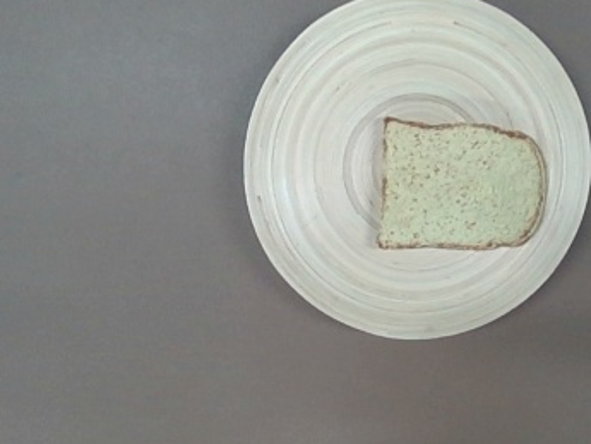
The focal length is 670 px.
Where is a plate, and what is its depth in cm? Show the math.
Pixel: (425, 55)
Endpoints: (245, 163), (590, 163)
Apparent span = 590 - 245 = 345 px
True span ≈ 30.3 cm
Distance from the camera = focal length × true span / apparent span = 670 × 30.3 / 345 = 58.8 cm
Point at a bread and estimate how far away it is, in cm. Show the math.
Pixel: (463, 186)
Endpoints: (382, 183), (543, 192)
Apparent span = √((543 - 382)² + (192 - 183)²) = 161 px
True span ≈ 14.2 cm
Distance from the camera = focal length × true span / apparent span = 670 × 14.2 / 161 = 59.1 cm
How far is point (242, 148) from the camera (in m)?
0.626
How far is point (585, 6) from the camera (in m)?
0.592
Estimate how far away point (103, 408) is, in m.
0.671
